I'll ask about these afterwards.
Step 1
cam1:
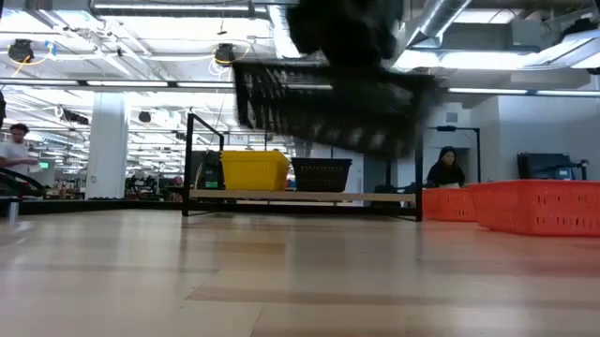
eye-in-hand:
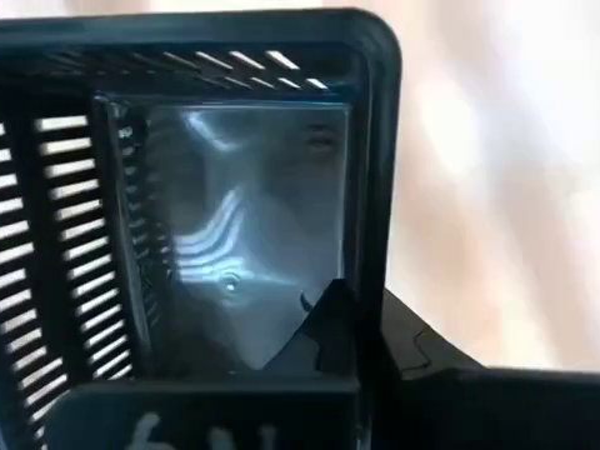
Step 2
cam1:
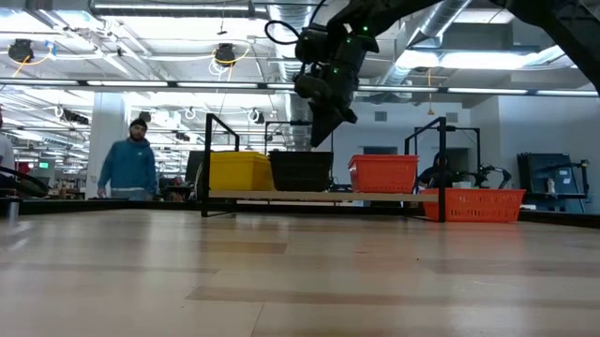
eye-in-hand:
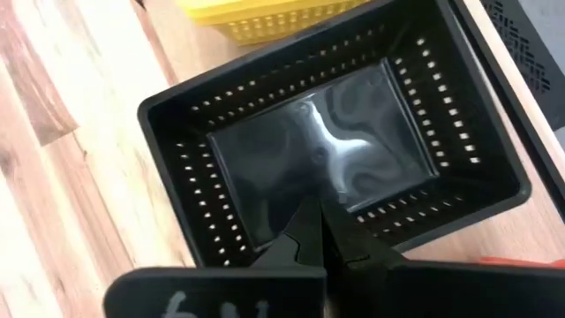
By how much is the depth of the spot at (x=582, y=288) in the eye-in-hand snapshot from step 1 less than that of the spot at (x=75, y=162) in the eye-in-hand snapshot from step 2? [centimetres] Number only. 6.2
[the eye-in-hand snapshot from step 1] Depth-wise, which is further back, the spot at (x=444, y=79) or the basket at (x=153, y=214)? spot at (x=444, y=79)
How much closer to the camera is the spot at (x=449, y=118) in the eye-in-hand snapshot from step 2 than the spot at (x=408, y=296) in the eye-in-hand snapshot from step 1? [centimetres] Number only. 3.7
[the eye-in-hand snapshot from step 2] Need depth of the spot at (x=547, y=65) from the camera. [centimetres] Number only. 49.2
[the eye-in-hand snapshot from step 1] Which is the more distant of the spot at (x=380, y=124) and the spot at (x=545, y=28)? spot at (x=545, y=28)
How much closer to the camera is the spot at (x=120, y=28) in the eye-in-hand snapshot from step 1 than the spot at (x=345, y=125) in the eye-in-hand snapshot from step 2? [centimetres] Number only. 14.1
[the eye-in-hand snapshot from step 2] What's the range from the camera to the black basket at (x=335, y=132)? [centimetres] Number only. 21.0
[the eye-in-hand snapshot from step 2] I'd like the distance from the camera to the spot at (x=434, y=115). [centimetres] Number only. 18.7
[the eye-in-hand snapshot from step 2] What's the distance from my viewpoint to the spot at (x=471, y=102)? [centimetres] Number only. 15.4
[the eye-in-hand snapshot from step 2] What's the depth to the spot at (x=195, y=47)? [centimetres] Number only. 24.9
